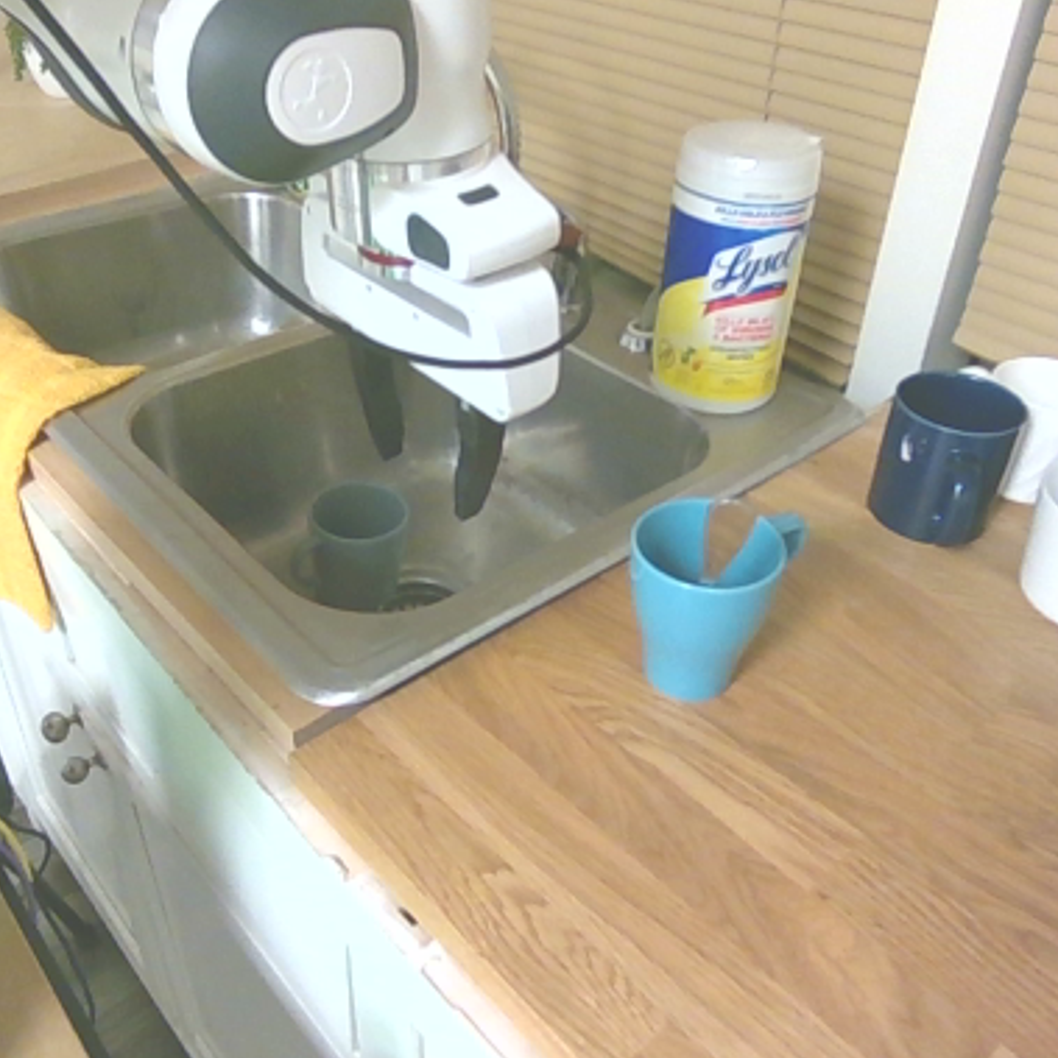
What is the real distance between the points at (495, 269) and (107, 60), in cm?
19.7
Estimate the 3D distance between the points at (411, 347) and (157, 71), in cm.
20.6
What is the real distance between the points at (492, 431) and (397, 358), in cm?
9.8
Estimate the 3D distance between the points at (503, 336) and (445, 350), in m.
0.06
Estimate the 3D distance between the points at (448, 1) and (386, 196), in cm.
9.1
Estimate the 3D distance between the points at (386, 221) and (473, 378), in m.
0.09
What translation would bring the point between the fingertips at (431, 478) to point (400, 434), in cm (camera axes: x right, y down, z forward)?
-2.0, -3.0, 2.2
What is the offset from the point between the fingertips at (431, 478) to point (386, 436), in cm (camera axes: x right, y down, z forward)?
-2.9, -2.8, 1.5
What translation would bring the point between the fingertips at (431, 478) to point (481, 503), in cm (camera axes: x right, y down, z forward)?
3.1, 1.6, -3.4
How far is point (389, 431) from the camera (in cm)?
70.9
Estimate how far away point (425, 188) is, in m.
0.53
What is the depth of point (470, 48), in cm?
51.1
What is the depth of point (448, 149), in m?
0.53
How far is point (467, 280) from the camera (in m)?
0.53
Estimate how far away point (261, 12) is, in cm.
43.1
